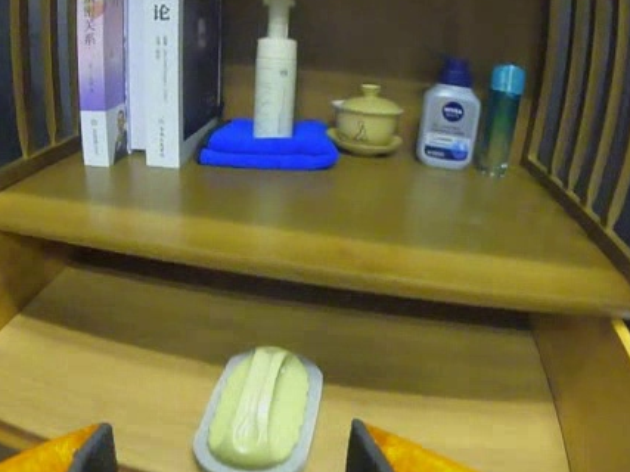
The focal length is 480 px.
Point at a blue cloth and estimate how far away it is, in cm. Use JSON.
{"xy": [236, 148], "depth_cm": 46.2}
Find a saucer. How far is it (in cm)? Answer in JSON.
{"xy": [381, 152], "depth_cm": 50.8}
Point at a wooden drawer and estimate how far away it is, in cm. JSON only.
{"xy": [46, 337], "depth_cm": 38.9}
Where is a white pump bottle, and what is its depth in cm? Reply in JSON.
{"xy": [275, 64], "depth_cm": 47.2}
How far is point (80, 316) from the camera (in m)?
0.417
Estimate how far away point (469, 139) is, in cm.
47.1
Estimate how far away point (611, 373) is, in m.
0.246
